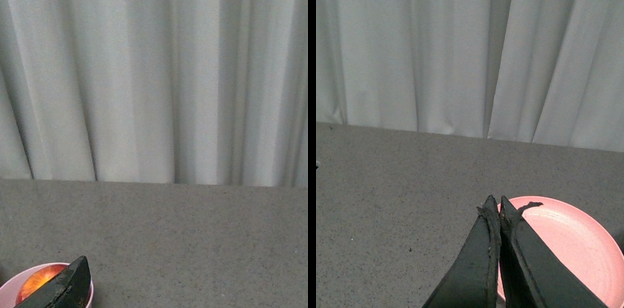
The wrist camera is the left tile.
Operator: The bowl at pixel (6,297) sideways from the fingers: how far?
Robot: 23.9 cm left
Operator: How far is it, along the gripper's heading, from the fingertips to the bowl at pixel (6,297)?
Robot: roughly 21.4 cm
